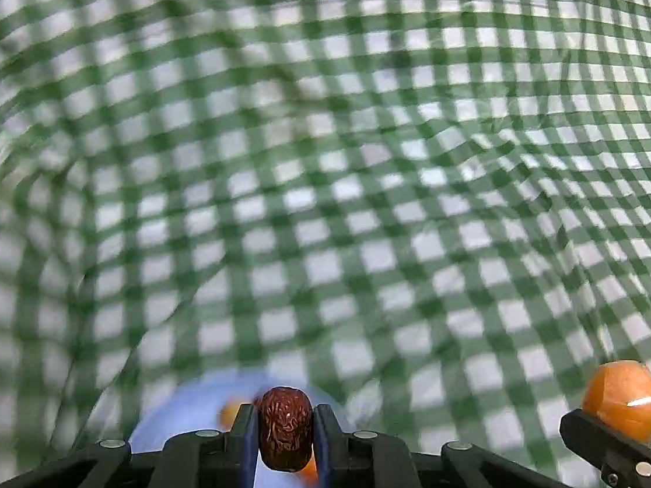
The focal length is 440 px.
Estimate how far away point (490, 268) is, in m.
0.441
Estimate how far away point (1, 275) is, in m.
0.351
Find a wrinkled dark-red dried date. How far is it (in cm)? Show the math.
Position in the image: (286, 413)
Opposite edges: (284, 386), (284, 471)
Span in pixels = 471 - 386 = 85 px
Physical span ≈ 2.9 cm
Depth = focal length × physical span / span in pixels = 440 × 2.9 / 85 = 15.0 cm
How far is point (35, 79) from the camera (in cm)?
43.9
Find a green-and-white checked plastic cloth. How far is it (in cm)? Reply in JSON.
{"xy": [418, 171], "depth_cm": 53.6}
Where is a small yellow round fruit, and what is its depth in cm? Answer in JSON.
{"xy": [626, 397], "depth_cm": 13.1}
